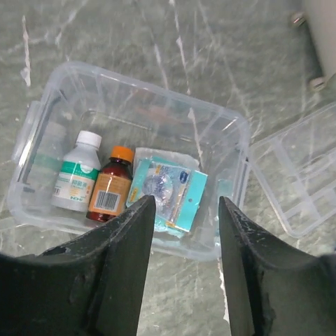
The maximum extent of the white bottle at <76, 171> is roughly 10 centimeters.
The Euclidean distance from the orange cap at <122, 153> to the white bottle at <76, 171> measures 6 centimeters.
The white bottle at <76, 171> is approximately 4 centimeters in width.
